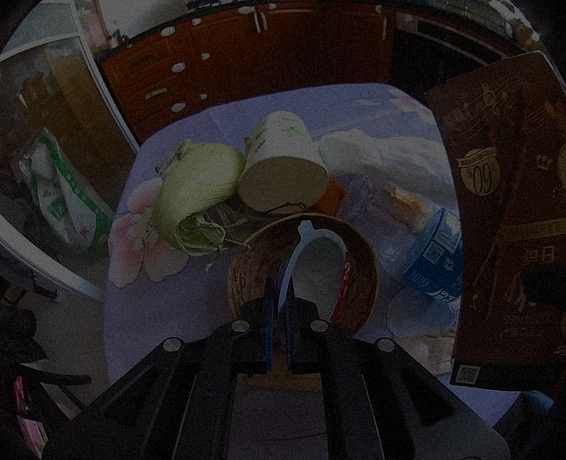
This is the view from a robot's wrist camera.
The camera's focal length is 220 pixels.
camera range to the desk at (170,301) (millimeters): 177
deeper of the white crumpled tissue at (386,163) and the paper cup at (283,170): paper cup
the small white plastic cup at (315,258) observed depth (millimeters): 138
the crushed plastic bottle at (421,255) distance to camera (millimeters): 124
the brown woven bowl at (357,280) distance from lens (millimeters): 139
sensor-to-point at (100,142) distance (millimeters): 649
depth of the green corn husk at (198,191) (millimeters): 129
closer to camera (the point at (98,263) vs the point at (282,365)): point at (282,365)
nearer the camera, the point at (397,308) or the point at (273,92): point at (397,308)
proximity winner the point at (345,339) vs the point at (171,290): point at (345,339)
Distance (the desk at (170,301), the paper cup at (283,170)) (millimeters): 153
